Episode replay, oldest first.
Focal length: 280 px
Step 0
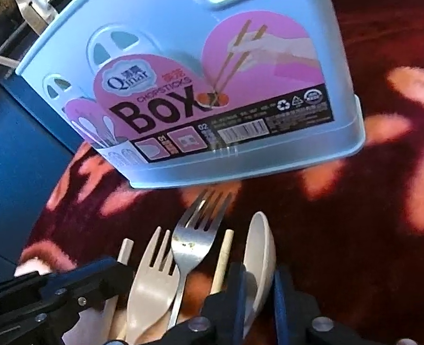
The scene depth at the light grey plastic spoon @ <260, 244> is 12 cm.
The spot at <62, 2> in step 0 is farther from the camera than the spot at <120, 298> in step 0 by 30 cm.
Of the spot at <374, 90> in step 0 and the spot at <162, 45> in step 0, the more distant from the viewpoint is the spot at <374, 90> in step 0.
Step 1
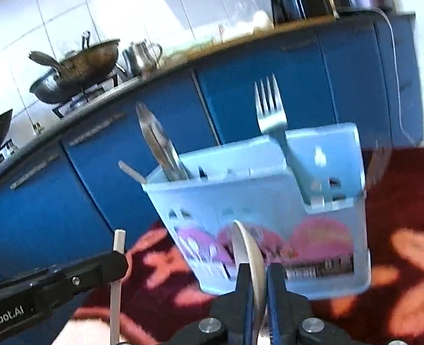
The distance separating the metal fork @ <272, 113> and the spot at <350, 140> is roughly 7 cm.
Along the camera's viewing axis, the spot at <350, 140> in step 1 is 21 cm out.
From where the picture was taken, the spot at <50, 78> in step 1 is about 67 cm away.
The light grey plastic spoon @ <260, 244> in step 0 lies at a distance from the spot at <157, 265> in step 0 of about 6 cm.
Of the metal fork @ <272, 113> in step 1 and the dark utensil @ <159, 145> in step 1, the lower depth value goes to the metal fork.
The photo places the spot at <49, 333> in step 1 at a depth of 64 cm.
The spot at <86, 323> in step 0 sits 16 cm from the camera.
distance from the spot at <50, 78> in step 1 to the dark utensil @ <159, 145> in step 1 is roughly 62 cm
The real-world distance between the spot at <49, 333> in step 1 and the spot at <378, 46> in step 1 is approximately 162 cm.
